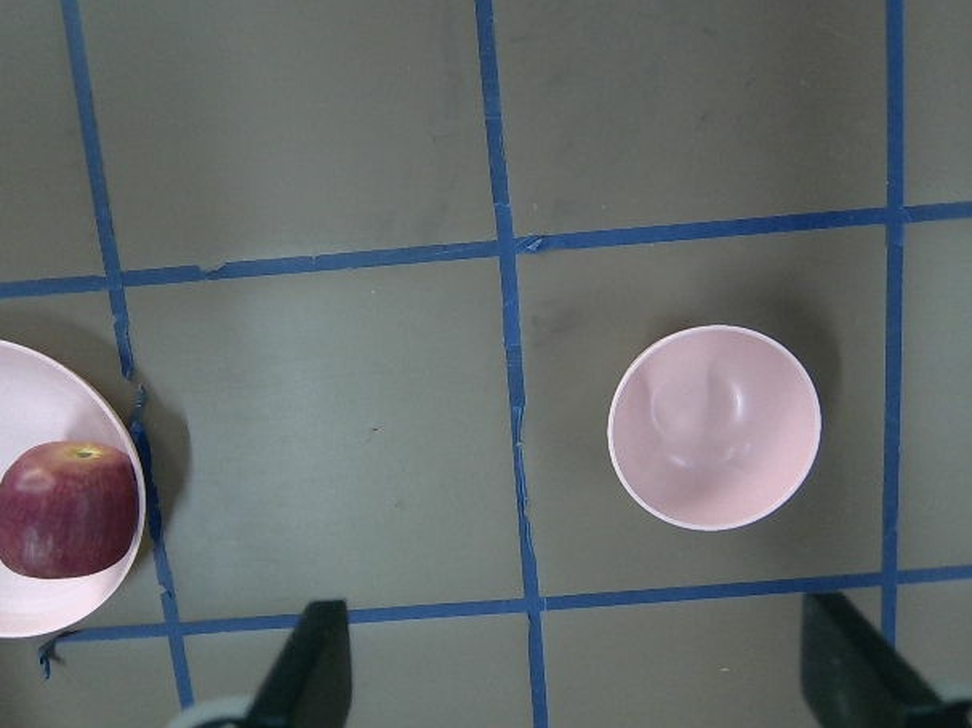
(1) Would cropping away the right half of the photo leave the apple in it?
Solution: Yes
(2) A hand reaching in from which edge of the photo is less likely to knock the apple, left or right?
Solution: Right
